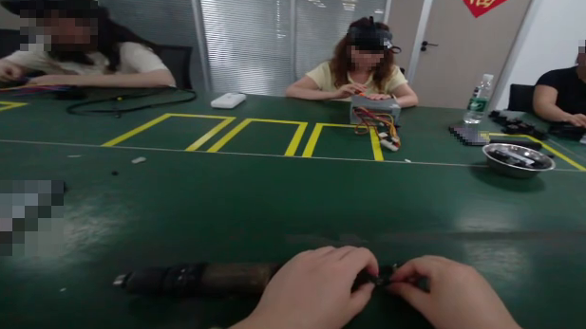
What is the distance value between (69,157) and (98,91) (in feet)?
1.875

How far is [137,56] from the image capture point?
131.0cm

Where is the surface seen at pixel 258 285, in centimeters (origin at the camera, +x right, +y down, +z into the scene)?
(-2.9, 16.4, 34.8)

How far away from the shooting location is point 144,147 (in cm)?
76.5

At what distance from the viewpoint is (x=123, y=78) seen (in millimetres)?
1267

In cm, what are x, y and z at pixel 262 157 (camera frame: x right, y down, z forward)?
(-6.2, -2.6, 71.1)

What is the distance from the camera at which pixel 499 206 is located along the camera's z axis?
1.640ft

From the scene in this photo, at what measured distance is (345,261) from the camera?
318 mm

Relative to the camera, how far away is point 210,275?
36.0 cm

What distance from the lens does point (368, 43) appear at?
998mm

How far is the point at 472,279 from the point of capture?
278 millimetres

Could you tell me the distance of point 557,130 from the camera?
0.830 metres

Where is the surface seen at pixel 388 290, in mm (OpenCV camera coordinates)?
(110, 190, 343)
